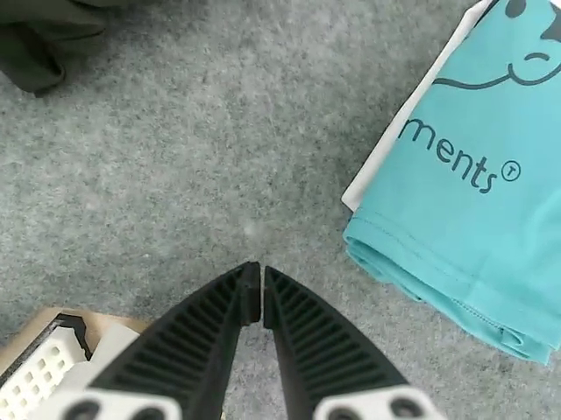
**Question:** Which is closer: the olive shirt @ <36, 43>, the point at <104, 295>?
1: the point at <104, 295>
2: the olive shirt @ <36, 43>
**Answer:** 2

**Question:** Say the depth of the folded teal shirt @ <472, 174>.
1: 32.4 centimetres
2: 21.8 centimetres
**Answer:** 2

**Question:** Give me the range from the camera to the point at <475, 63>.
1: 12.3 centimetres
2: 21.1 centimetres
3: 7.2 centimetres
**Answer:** 2

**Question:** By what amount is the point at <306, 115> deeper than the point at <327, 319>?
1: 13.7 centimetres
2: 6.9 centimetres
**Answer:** 1

